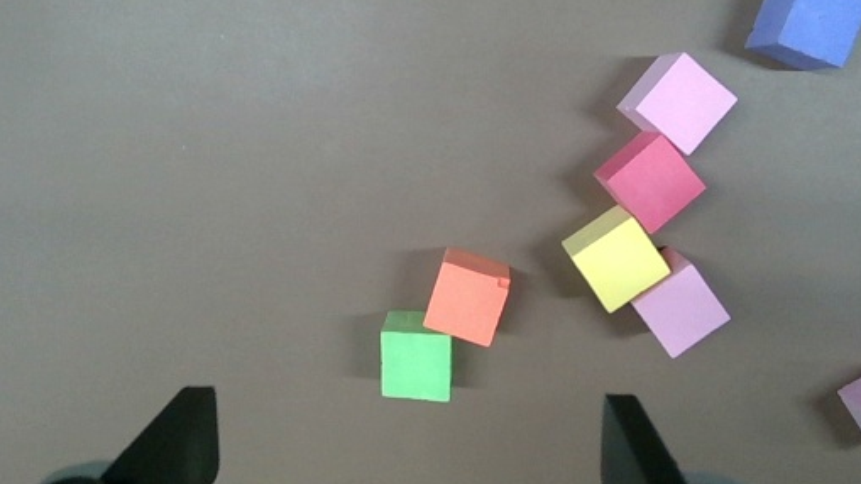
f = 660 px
<question>With the origin at the matte pink cube at 680,308 and x increasing to the left in the image, is the orange block at 471,290's x coordinate positive or negative?</question>
<answer>positive</answer>
<question>Printed on a clear overhead transparency and flipped over, which side of the orange block at 471,290 would the matte pink cube at 680,308 show up on, left or right?</question>
<answer>left</answer>
<question>To separate the yellow block at 613,253 from the gripper, is it good advice to move the yellow block at 613,253 toward the camera image's right?</question>
<answer>yes</answer>
